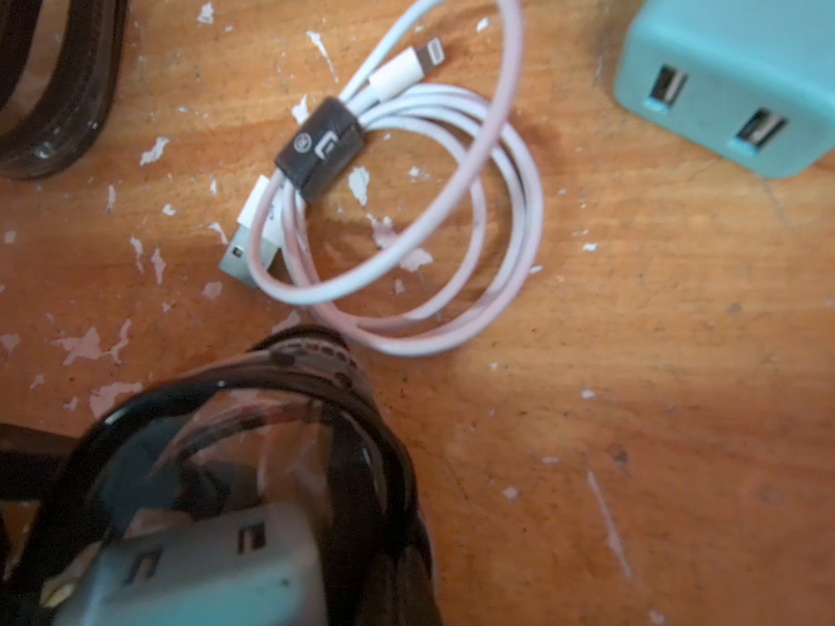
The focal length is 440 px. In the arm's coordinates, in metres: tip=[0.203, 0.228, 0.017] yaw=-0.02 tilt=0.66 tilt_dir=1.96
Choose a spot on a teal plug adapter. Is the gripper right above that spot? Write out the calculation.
Teal plug adapter: at (772, 42)
Where the gripper would land: (410, 561)
Gap right in the picture ~ 0.068 m
Gap up in the picture ~ 0.089 m
Picture right, in the arm's axes = (cos(yaw), sin(yaw)) = (cos(-0.02), sin(-0.02)) = (1.000, -0.020)
Picture up, in the arm's axes = (-sin(yaw), cos(yaw)) = (0.020, 1.000)
Move = gap right * picture right + gap up * picture up = 0.068 * (1.000, -0.020) + 0.089 * (0.020, 1.000) = (0.070, 0.088) m
New position = tip + move = (0.203, 0.228) + (0.070, 0.088) = (0.273, 0.316) m
Distance to move = sqrt(0.070**2 + 0.088**2) = 0.112 m
Lined up (within 0.02 m)? 0.112 >= 0.02, so no
